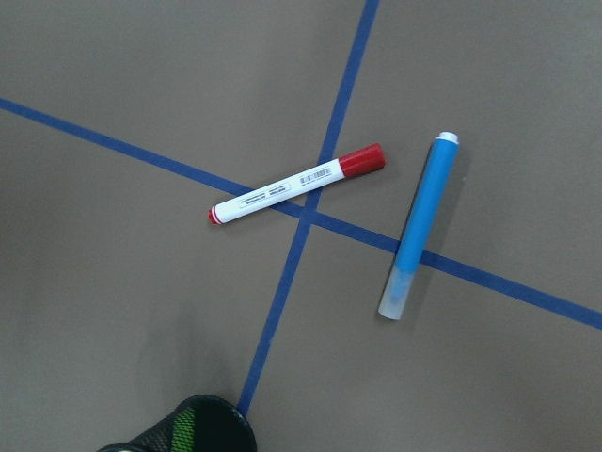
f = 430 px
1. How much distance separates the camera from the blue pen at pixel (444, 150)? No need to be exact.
29 centimetres
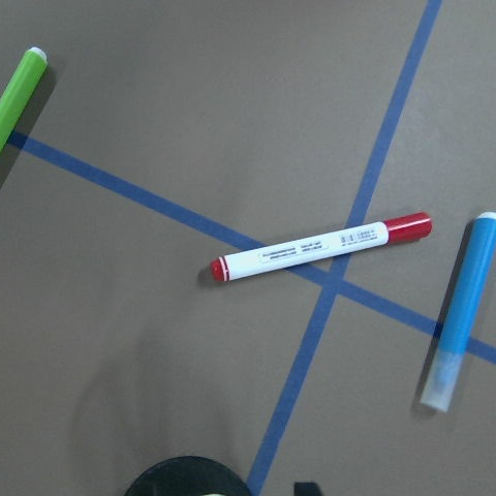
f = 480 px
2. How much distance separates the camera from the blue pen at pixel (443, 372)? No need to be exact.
28 centimetres
